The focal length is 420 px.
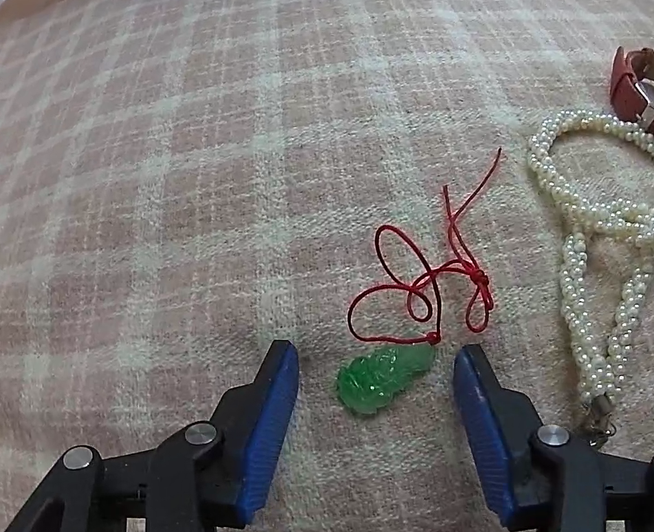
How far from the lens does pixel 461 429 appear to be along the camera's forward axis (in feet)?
0.366

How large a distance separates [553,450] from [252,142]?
147mm

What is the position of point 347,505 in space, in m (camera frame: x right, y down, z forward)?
(0.004, 0.067, 0.106)

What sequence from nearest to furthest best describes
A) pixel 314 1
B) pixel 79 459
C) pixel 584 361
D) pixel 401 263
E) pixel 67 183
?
pixel 79 459 → pixel 584 361 → pixel 401 263 → pixel 67 183 → pixel 314 1

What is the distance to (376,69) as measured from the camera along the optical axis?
17.6cm

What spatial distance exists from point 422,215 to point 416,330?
0.040m

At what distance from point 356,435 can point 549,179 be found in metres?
0.111

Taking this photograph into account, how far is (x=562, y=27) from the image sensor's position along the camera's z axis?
18.3cm

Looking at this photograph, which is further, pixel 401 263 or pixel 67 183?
pixel 67 183

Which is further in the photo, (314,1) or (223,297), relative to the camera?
(314,1)

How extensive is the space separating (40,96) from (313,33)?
0.576ft

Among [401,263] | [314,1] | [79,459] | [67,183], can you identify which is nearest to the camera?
[79,459]

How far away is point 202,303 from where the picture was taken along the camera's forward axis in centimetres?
13.5

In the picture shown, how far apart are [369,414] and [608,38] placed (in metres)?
0.235

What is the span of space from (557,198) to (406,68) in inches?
3.55

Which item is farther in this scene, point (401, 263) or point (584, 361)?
point (401, 263)

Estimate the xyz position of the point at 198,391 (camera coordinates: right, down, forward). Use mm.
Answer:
(-40, 39, 123)

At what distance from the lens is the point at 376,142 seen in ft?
0.514

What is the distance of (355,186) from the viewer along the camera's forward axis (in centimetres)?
14.9

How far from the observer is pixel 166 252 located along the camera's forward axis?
0.477ft

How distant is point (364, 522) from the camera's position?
4.07 inches

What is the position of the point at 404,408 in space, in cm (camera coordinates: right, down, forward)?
(2.1, 4.1, 11.6)

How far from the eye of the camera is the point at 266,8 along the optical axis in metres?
0.210
